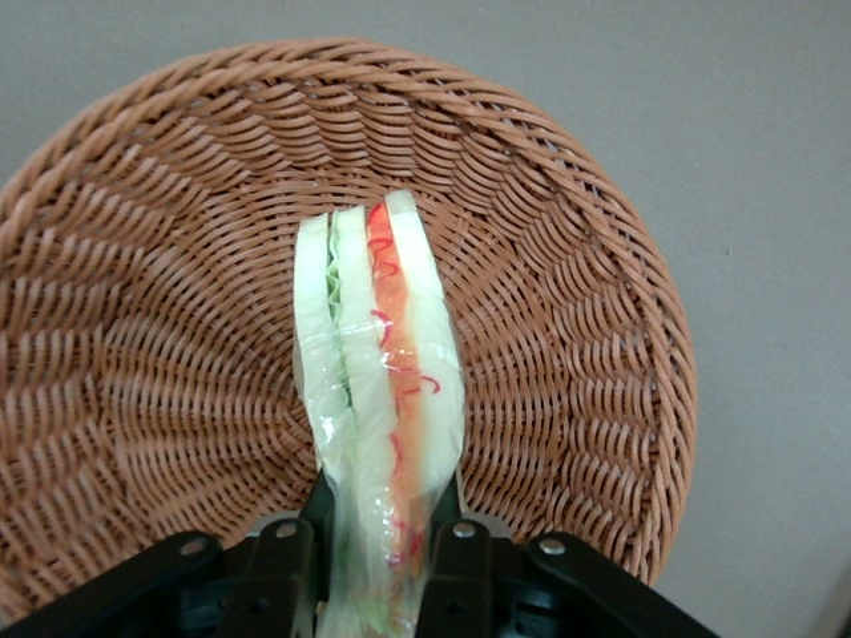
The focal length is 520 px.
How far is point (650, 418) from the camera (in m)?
0.205
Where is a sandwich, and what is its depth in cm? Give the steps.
Position in the image: (376, 400)
Edge pixels: (310, 422), (465, 408)
Apparent size = √((465 − 310)² + (422 − 408)²) = 156 px
Real size ≈ 4.3 cm
Distance from the camera = focal length × real size / apparent size = 520 × 4.3 / 156 = 14.3 cm
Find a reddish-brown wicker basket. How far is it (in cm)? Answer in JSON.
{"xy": [160, 334], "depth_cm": 23.4}
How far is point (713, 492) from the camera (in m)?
0.267
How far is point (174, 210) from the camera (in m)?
0.224
